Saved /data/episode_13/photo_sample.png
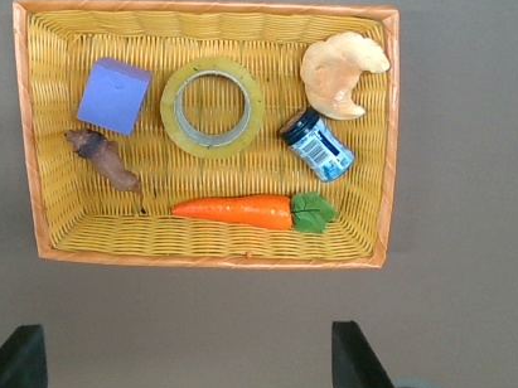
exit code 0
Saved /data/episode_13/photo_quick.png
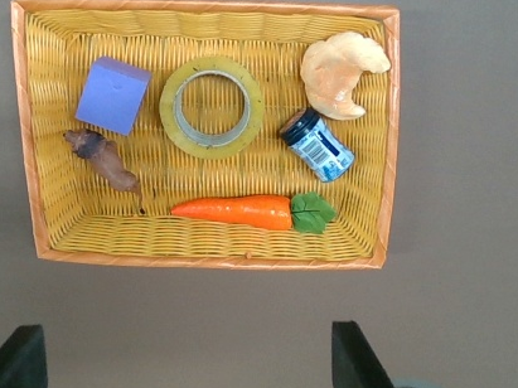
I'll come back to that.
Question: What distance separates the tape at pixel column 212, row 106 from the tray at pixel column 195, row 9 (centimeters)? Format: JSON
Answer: {"answer_cm": 12.4}

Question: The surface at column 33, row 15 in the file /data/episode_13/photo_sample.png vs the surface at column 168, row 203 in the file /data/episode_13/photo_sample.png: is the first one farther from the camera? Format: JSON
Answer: {"answer": false}

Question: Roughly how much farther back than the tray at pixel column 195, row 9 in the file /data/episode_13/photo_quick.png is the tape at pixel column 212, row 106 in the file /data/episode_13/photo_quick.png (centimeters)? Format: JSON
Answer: {"answer_cm": 9.3}

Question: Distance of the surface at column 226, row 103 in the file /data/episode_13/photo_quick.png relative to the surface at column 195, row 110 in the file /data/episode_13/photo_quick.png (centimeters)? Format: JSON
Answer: {"answer_cm": 3.8}

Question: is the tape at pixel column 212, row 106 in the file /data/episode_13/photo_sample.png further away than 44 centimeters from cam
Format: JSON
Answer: {"answer": true}

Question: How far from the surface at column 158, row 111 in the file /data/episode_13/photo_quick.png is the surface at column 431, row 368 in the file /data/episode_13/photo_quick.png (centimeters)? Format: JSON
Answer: {"answer_cm": 49.5}

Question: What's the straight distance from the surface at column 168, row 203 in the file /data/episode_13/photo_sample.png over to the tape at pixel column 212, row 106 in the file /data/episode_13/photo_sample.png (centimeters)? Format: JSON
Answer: {"answer_cm": 13.1}

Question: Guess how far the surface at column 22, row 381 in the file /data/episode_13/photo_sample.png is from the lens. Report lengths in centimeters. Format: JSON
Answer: {"answer_cm": 13.3}

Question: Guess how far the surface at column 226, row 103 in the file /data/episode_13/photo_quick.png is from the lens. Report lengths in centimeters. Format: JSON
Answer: {"answer_cm": 56.4}

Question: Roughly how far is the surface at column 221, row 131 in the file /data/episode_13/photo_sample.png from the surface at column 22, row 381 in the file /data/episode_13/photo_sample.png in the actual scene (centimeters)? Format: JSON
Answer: {"answer_cm": 45.9}

